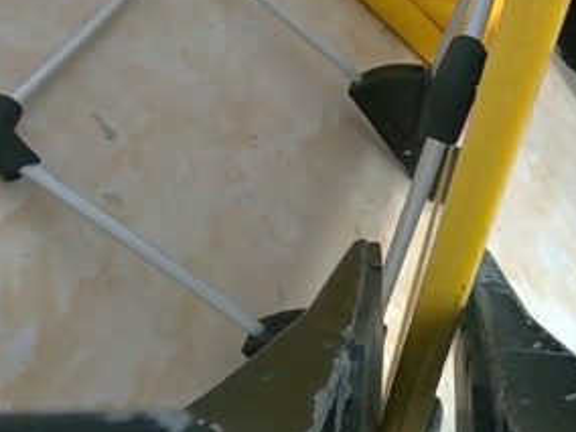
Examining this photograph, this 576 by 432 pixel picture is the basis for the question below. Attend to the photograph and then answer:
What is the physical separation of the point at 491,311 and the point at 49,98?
0.683 ft

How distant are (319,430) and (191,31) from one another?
11.33 inches

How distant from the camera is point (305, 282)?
32.7cm

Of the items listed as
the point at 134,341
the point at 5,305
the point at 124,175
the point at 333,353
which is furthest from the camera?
the point at 124,175

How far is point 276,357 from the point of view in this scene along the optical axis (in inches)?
3.80

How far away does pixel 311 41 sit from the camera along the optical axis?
39.9 cm

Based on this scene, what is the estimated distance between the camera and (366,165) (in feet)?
1.280

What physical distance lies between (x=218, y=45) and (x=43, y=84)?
0.291 feet

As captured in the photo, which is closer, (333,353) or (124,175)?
(333,353)

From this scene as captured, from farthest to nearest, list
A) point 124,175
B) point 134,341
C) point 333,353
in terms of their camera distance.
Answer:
point 124,175 > point 134,341 > point 333,353

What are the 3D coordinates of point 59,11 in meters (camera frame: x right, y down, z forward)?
(-0.075, -0.069, 0.301)

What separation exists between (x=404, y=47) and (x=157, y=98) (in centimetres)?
18.8

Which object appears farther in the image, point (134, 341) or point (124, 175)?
point (124, 175)

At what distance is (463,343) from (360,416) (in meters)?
0.022

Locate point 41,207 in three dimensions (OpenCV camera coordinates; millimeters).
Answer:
(-69, -3, 263)

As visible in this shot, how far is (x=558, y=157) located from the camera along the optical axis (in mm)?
548

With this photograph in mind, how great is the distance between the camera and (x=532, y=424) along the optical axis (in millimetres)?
73

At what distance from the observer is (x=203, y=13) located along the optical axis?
1.165 ft

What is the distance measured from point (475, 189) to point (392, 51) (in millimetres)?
360

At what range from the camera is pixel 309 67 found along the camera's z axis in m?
0.392

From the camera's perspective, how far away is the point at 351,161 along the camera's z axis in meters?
0.382

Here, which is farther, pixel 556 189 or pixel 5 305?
pixel 556 189

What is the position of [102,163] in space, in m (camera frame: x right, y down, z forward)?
(-0.057, -0.017, 0.286)
